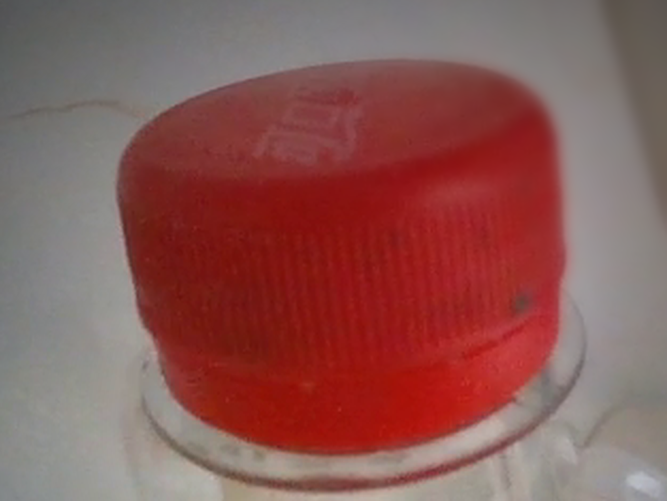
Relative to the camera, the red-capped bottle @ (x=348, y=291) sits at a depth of 6 cm.
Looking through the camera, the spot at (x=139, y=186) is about 7 cm away.
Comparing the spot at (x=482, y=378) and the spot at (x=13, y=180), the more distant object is the spot at (x=13, y=180).
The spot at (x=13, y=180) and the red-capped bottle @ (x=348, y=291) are 15 cm apart.
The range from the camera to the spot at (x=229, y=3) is 24 cm.
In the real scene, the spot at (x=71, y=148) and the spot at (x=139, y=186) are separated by 14 cm, point to point.
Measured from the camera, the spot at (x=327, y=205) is 6 cm away.
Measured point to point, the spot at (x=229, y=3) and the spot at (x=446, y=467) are 19 cm apart.
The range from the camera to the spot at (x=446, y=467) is 7 cm.
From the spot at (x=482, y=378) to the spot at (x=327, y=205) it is 2 cm.
